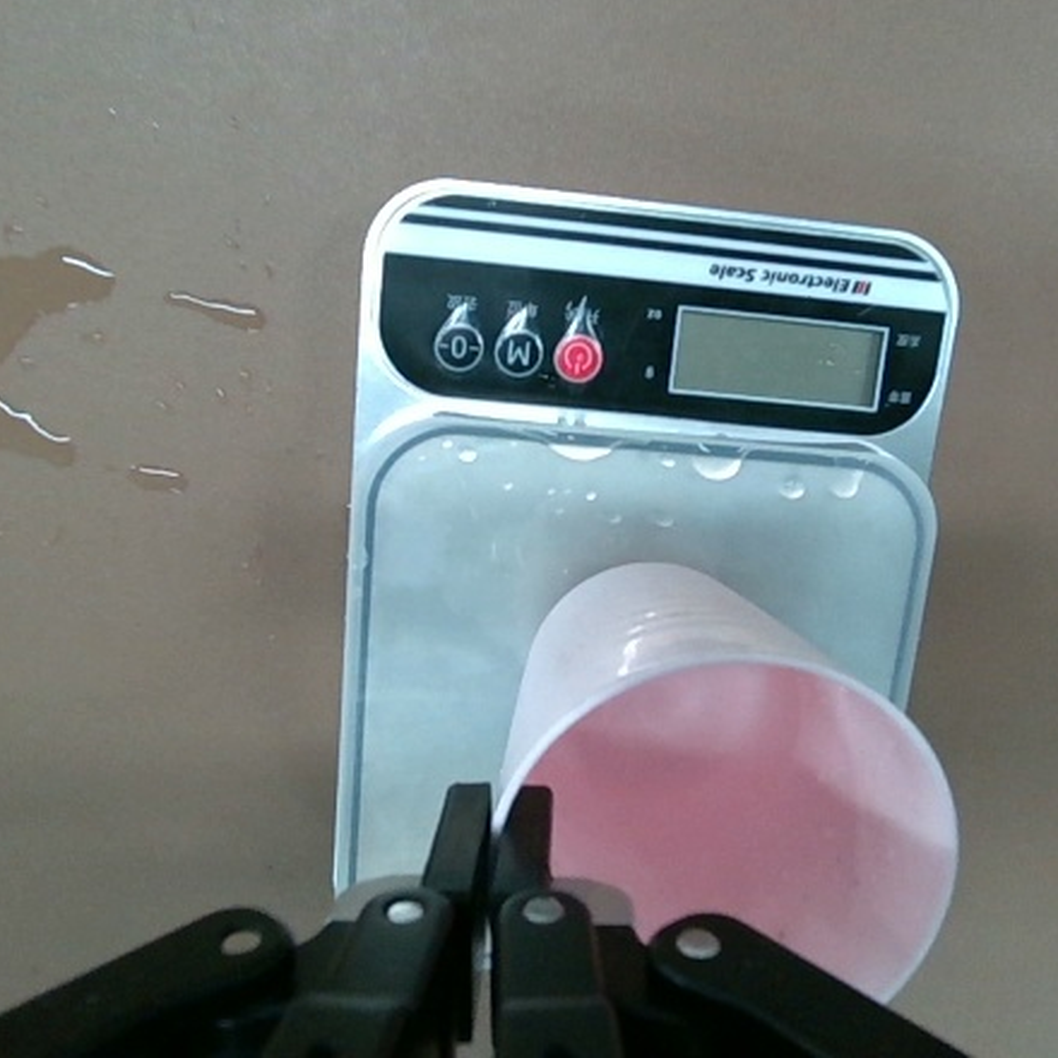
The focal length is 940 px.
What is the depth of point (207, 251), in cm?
23.4
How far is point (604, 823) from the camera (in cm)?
21.0
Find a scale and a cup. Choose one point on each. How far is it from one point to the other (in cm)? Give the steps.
Scale: pixel (604, 383), depth ≈ 23.0 cm
Cup: pixel (727, 775), depth ≈ 21.6 cm
Difference across the image ≈ 9.7 cm
Depth difference = 23.0 - 21.6 = 1.4 cm
Straight-line distance = sqrt(difference across the image^2 + depth difference^2) = sqrt(9.7^2 + 1.4^2) = 9.8 cm
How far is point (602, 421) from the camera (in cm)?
23.1
